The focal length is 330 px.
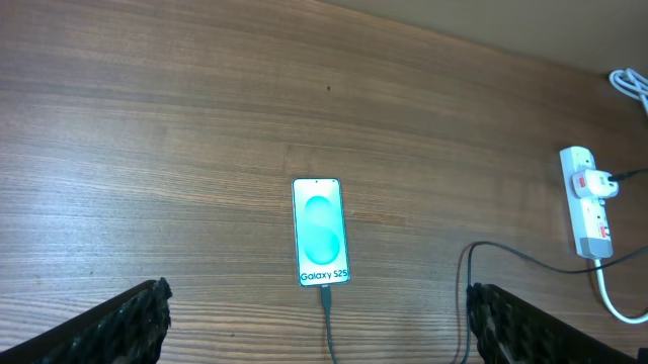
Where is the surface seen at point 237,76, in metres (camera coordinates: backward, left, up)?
(-0.488, 0.130, 0.159)

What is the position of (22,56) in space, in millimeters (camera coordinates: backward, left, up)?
(-413, 383, 161)

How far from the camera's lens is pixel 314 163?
482mm

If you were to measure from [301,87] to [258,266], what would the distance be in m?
0.276

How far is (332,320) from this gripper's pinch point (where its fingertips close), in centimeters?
36.1

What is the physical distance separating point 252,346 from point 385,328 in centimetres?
17.6

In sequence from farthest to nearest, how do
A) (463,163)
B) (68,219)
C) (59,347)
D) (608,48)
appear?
(608,48) > (463,163) > (68,219) > (59,347)

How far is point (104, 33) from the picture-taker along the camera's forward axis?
0.450 meters

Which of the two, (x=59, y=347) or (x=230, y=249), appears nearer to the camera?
(x=59, y=347)

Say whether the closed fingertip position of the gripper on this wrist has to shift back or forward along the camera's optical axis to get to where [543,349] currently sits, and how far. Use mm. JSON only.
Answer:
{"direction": "back", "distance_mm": 23}

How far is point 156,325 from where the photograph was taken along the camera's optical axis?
0.303 ft

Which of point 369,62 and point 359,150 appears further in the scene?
point 369,62

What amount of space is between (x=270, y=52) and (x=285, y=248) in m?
0.305

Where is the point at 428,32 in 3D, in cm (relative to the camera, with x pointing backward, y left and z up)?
(-62.3, -19.9, 28.7)

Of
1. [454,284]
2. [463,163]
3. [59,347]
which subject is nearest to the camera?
[59,347]

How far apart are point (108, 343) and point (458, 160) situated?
56.1cm

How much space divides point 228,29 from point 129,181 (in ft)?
0.894

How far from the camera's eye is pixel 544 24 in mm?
611

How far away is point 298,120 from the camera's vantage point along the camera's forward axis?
0.494 m

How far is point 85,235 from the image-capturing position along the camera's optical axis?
0.376 meters

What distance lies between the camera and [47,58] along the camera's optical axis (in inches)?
16.55

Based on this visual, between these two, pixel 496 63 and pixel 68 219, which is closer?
pixel 68 219

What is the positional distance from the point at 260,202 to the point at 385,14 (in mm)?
419

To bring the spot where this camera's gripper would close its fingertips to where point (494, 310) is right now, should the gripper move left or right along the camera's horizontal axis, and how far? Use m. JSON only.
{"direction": "right", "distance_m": 0.048}

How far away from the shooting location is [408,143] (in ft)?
1.765

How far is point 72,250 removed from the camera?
14.52 inches

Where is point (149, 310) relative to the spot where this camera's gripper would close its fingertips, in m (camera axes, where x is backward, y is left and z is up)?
(0.007, 0.047, -0.001)
